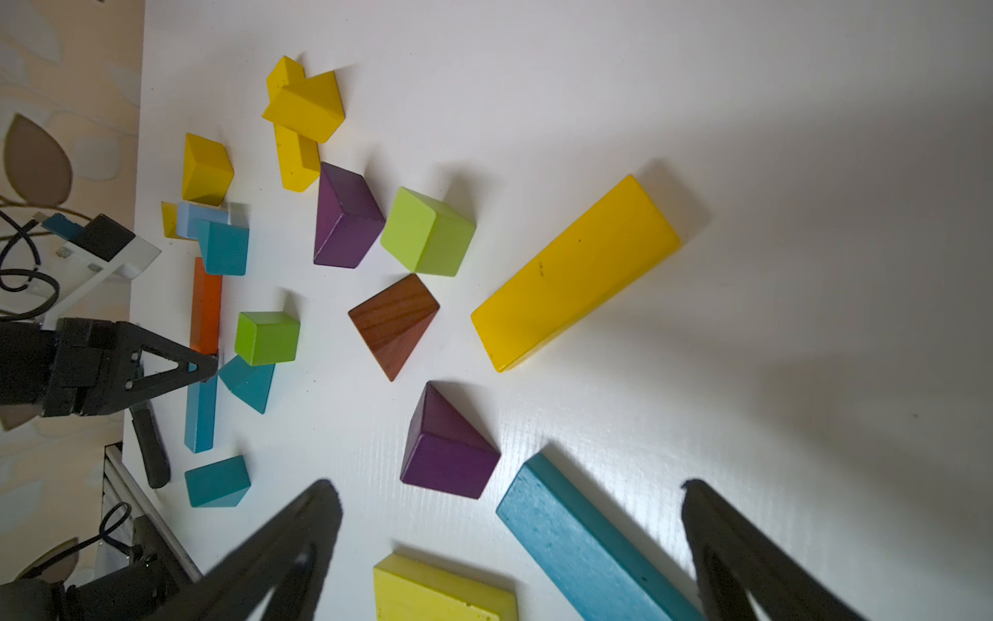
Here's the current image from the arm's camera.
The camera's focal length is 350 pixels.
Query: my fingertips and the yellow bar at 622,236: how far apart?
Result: ~9.2cm
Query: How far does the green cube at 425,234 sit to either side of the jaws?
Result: left: 3.7cm
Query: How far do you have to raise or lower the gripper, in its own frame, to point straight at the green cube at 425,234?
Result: up: 4.4cm
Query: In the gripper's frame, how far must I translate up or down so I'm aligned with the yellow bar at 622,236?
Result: up: 5.2cm
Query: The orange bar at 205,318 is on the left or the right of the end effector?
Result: left
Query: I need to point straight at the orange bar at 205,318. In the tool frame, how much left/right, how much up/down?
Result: left: 29.3cm, down: 7.3cm
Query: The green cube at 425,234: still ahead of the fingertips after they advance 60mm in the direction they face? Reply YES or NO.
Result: YES
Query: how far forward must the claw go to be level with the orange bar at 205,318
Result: ~23.0cm
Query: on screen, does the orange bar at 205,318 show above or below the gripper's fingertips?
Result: above
